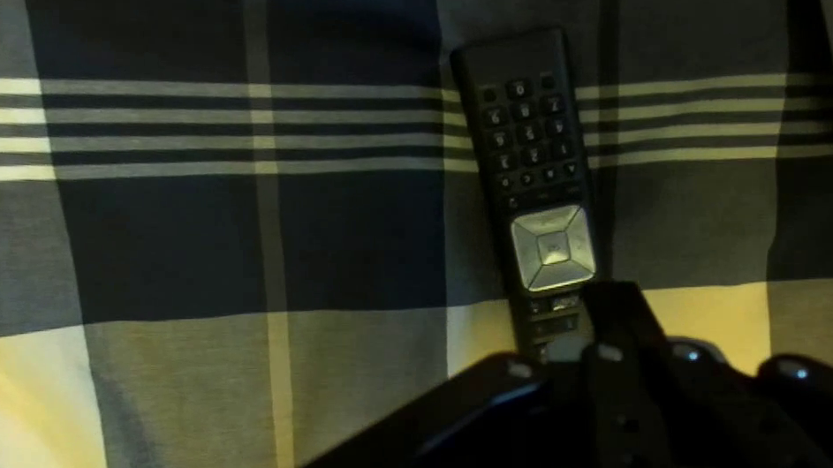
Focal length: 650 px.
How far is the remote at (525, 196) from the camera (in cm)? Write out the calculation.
True size ~ 4.6 cm
Endpoints: (487, 205), (590, 182)
Size in the image = sqrt((590 - 487)**2 + (205 - 182)**2) = 106 px
Distance from the camera = focal length * true size / size in the image = 650 * 4.6 / 106 = 28.2 cm
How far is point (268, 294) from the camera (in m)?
0.286
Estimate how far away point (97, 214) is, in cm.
26.6
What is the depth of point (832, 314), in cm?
30.6
